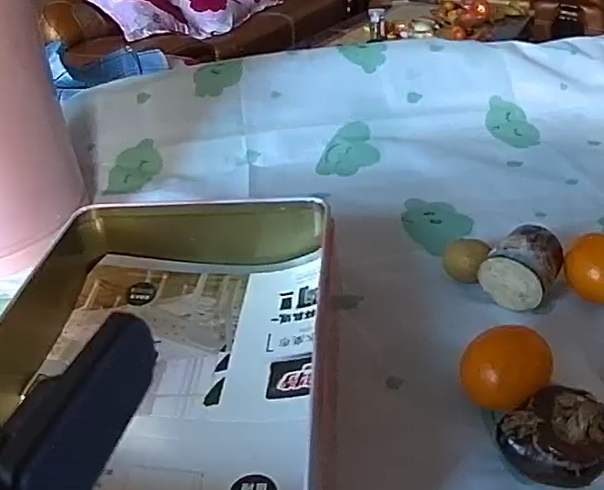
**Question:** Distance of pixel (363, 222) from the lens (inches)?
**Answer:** Roughly 14.0 in from the viewpoint.

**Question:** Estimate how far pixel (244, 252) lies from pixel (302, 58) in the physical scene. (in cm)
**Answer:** That's roughly 23.5 cm.

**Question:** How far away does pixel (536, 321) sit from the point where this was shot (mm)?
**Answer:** 262 mm from the camera.

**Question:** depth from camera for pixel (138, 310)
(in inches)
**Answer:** 11.9 in, roughly.

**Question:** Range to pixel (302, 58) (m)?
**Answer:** Around 0.480 m.

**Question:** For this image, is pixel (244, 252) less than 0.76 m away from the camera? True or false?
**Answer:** true

